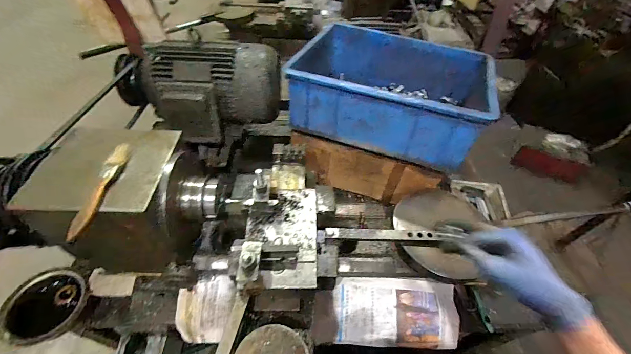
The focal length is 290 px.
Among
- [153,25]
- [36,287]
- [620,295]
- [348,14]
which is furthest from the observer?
[620,295]

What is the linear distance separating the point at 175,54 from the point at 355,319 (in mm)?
694

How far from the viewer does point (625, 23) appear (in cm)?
145.8

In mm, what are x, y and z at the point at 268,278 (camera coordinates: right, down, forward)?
(-68, 147, 414)

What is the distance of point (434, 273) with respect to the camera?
1.632 ft

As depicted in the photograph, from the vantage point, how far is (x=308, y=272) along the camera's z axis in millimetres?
419

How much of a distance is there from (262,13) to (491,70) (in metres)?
0.968

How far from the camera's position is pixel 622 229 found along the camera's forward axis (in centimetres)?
137.0

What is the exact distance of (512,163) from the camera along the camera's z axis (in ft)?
7.304

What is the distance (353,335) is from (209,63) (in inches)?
25.71

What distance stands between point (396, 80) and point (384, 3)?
0.579m

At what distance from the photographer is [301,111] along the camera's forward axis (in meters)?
0.626

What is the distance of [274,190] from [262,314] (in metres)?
0.195

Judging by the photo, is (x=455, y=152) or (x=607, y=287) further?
(x=607, y=287)

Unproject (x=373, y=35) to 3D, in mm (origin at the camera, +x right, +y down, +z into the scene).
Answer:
(148, -360, 726)

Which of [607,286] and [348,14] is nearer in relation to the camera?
[348,14]

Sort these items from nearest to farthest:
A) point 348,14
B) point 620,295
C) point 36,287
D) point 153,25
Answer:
1. point 36,287
2. point 153,25
3. point 348,14
4. point 620,295

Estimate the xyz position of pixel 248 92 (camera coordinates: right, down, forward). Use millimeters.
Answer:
(-158, -198, 668)

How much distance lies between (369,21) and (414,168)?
58.6cm

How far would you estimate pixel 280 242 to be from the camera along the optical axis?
45.0 cm

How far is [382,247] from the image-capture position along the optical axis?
21.79 inches

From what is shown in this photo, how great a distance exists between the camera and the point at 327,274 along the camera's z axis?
481 mm

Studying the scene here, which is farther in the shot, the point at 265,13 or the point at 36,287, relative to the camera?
the point at 265,13
